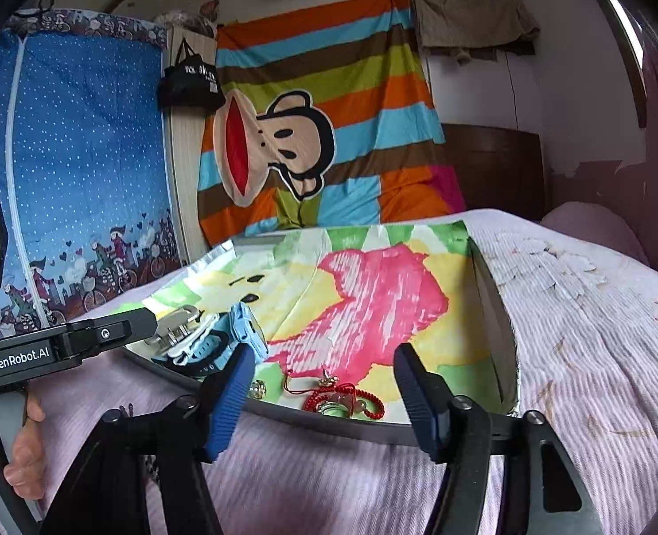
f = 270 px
Measured from the camera, the closer of the surface at (490, 152) and the surface at (273, 498) is the surface at (273, 498).
Seen from the camera, the surface at (193, 126) lies at a depth of 1165 mm.
The surface at (447, 138) sits 1248 mm from the camera.
